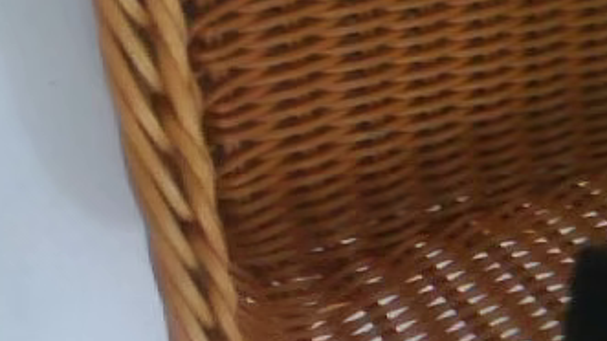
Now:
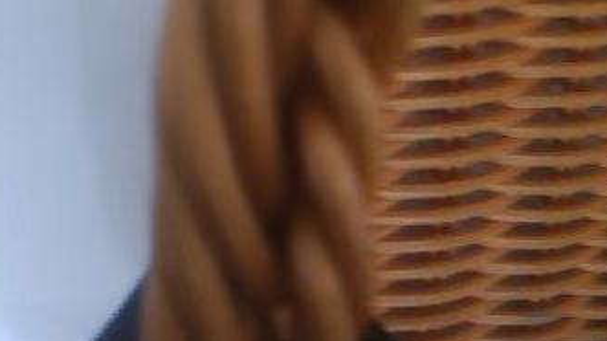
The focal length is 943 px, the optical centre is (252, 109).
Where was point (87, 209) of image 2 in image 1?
[89, 108]
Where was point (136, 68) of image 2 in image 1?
hidden
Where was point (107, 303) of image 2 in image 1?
[107, 173]
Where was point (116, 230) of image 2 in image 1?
[109, 120]
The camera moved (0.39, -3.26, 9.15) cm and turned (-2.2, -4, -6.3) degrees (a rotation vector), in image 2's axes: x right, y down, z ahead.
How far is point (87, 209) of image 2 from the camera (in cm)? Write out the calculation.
In image 1: (89, 108)
Lens distortion: small
With the camera's turn undone = (89, 108) rotated by (2.2, 4, 6.3) degrees = (159, 58)
Shift in y = 58 - 209 = -151 px
Pixels from centre = 58 - 109 = -51 px
Depth = (focal length * move down - pixels from centre * move ahead) / shift = (943 * (-3.26) - (-51) * 9.15) / (-151) = (-3074.18 - (-466.65)) / (-151) = -2607.53 / (-151) = 17.3 cm
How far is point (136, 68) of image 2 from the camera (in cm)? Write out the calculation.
In image 1: hidden, so can't triangulate
Estimated depth ≈ 16.5 cm
